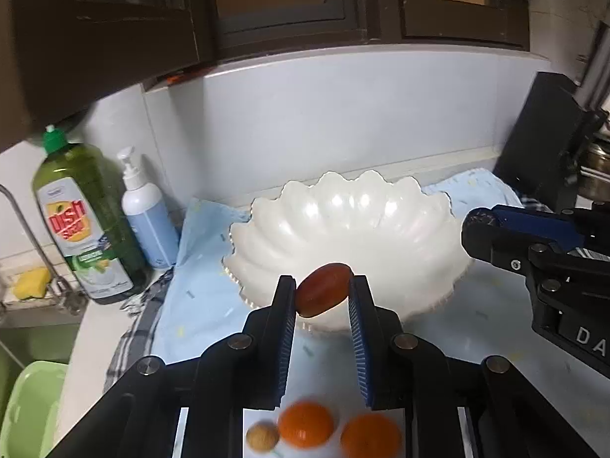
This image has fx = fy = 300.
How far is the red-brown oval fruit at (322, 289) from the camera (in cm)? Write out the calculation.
Physical span ≈ 1.7 cm
Opposite edges: (313, 271), (332, 307)
Apparent span = √((332 − 313)² + (307 − 271)²) = 41 px
Depth = focal length × physical span / apparent span = 300 × 1.7 / 41 = 12.4 cm
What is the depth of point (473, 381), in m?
0.064
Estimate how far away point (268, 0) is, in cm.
45.0
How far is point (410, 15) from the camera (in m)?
0.437
